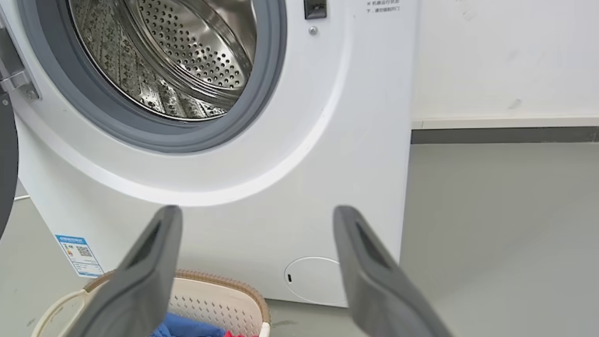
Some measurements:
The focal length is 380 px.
**What's the distance between the surface at column 337, row 78 and the surface at column 444, row 65? Roughly is fine.**
64 centimetres.

**What's the distance between the surface at column 299, row 28 and the surface at column 502, row 177? Roughly is fine.**
71 centimetres.

**What's the distance between the surface at column 120, row 81 and the surface at column 569, row 331? Roughly is fine.**
78 centimetres.

**The surface at column 444, row 65 nearer to the lens than the surface at column 299, row 28?**
Nope.

**Please report the distance between the lens and the surface at column 569, row 331. Roughly is fine.**
60 centimetres.

**Estimate the camera's range to the surface at column 162, row 264. Roughly is fine.**
9 centimetres.

**What depth would a depth sensor at the camera report for the surface at column 120, row 81? Roughly is fine.**
59 centimetres.

